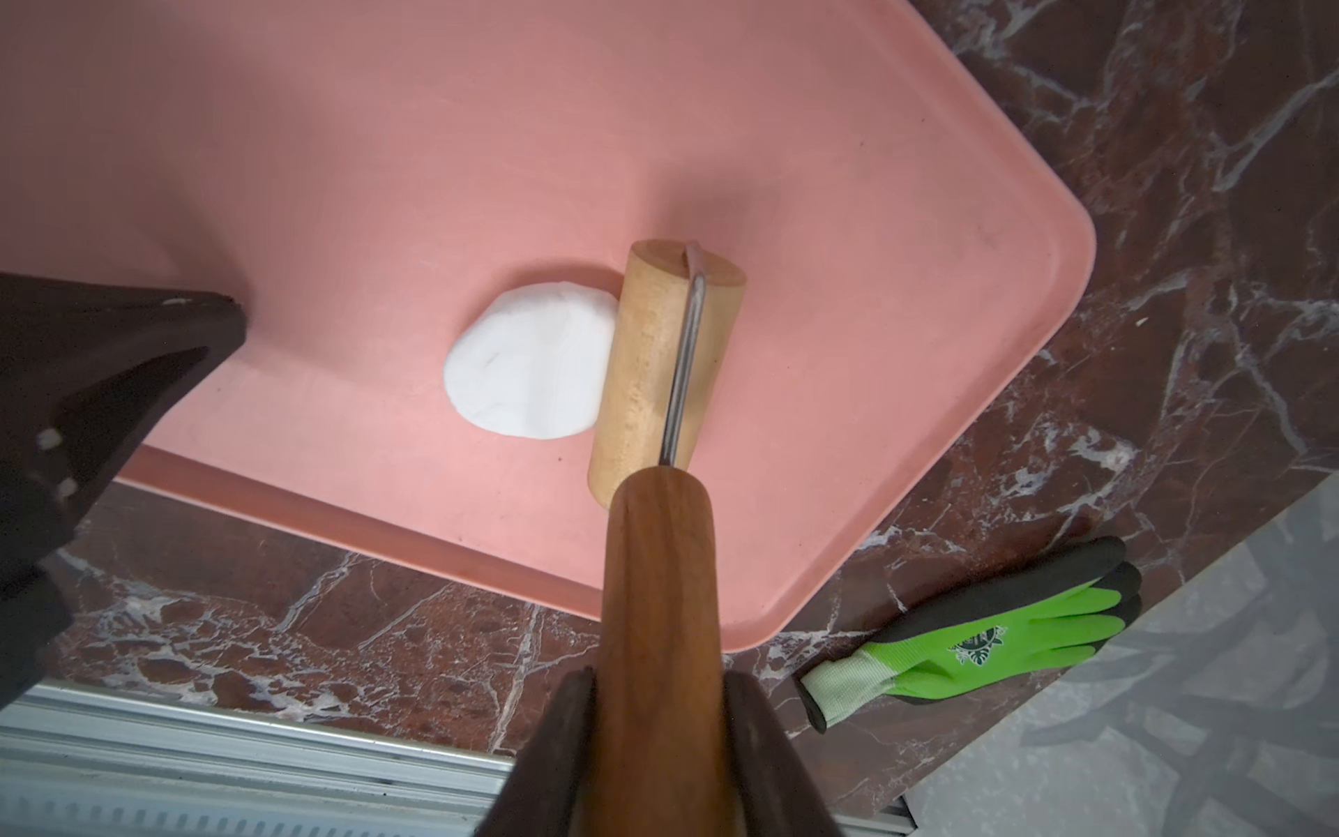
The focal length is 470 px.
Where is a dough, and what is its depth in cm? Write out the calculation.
Location: (523, 373)
Edge pixels: (512, 435), (542, 284)
Apparent size = sqrt((542 - 512)**2 + (435 - 284)**2) = 154 px
True size ~ 6.0 cm
Distance from the camera = focal length * true size / apparent size = 470 * 6.0 / 154 = 18.3 cm
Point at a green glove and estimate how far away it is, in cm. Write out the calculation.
Location: (1034, 620)
Edge pixels: (805, 705), (1140, 581)
Apparent size = sqrt((1140 - 805)**2 + (705 - 581)**2) = 357 px
True size ~ 23.8 cm
Distance from the camera = focal length * true size / apparent size = 470 * 23.8 / 357 = 31.3 cm
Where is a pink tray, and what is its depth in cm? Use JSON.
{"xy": [360, 164], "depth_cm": 15.4}
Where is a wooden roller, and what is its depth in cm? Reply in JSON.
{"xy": [630, 425], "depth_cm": 16.3}
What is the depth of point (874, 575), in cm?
30.0
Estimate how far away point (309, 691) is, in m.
0.272
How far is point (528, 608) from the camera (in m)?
0.266
